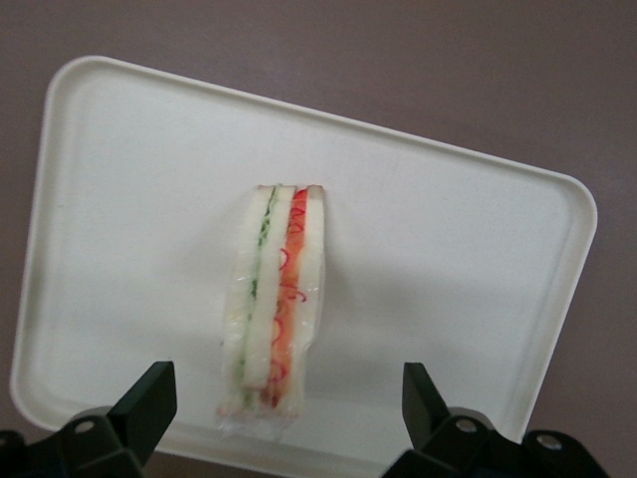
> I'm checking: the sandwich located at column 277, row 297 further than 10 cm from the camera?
yes
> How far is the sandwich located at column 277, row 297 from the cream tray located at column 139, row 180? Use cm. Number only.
14.2
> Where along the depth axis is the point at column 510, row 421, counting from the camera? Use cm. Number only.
30.1
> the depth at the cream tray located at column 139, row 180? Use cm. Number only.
26.6
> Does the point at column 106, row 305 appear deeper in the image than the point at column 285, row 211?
yes
